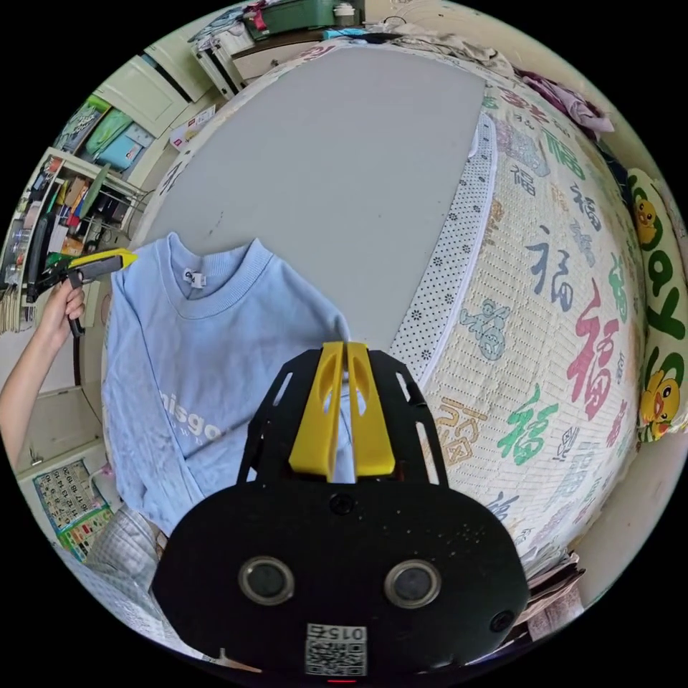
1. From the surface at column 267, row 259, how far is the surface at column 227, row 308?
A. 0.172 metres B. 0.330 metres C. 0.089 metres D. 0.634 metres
C. 0.089 metres
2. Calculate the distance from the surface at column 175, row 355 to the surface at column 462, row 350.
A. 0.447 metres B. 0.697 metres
A. 0.447 metres
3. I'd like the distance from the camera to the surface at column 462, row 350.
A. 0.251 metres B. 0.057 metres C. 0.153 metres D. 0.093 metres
A. 0.251 metres
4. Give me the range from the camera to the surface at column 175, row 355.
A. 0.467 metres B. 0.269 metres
B. 0.269 metres
